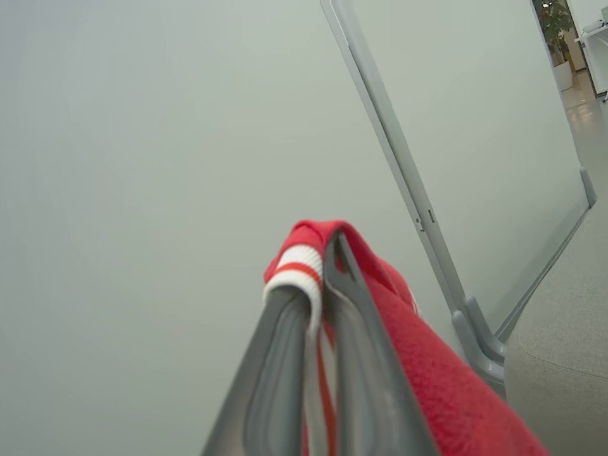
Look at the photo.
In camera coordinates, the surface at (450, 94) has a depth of 31.6 inches.
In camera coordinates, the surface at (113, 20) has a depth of 17.0 inches.
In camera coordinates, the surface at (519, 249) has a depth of 36.8 inches.
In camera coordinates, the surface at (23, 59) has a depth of 14.9 inches.
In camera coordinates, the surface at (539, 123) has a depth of 41.0 inches.
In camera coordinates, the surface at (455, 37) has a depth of 32.5 inches.
